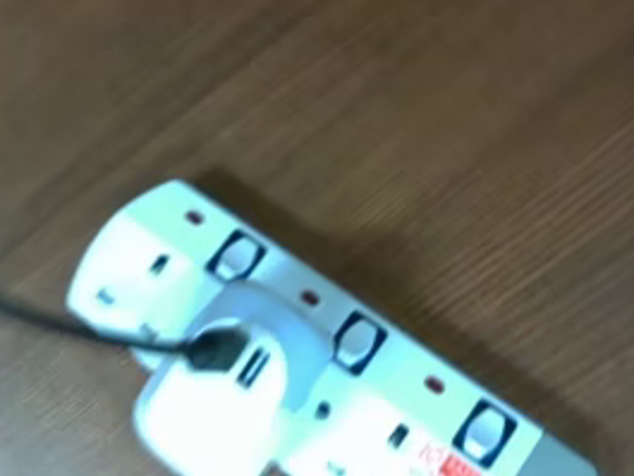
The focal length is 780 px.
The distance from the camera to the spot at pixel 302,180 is 12 inches.
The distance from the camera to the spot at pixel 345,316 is 11 inches.
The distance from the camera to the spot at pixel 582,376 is 11 inches.
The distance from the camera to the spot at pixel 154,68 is 13 inches.
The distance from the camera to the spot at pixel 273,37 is 13 inches.
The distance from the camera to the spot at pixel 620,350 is 11 inches.
